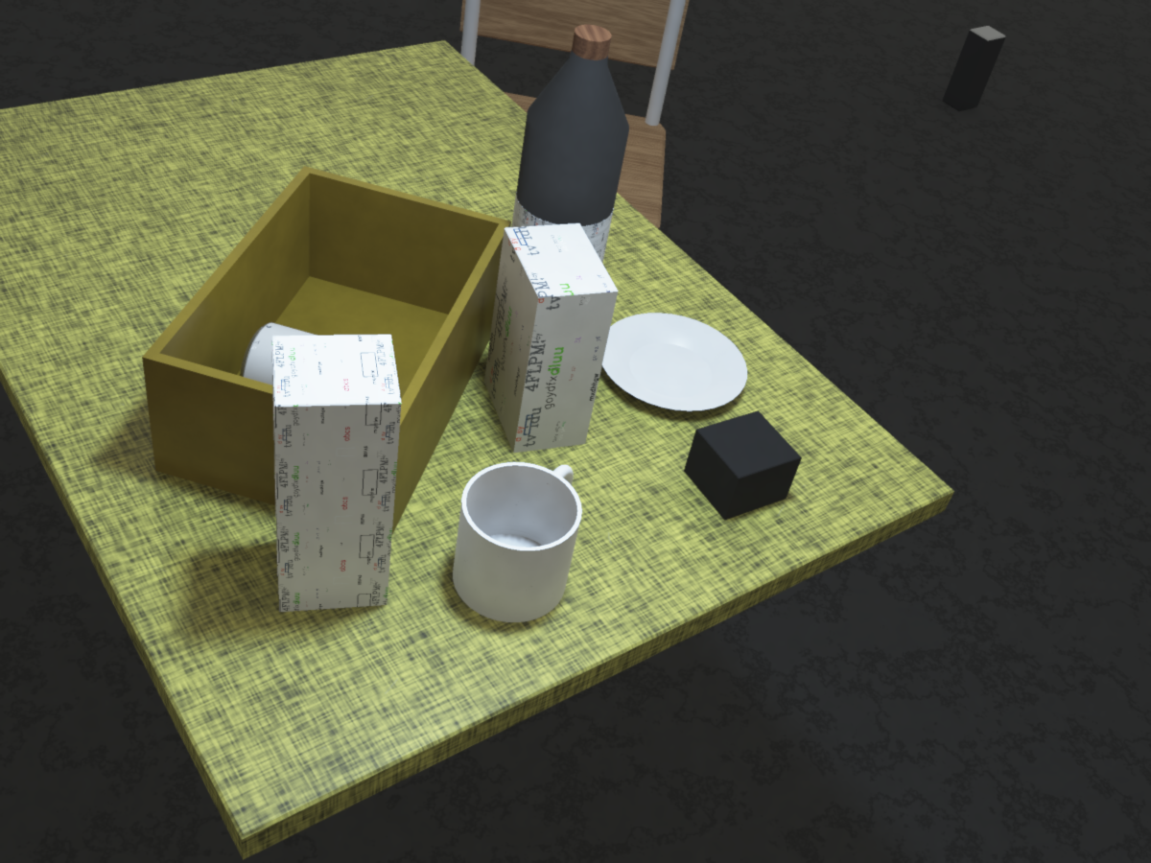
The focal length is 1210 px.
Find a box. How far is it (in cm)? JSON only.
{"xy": [334, 468], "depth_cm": 80.5}
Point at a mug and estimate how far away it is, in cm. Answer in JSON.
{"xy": [522, 522], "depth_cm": 97.1}
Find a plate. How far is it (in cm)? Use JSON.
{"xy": [674, 361], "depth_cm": 117.7}
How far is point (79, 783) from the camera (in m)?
1.717
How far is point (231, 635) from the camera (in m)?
0.875
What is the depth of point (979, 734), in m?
2.019
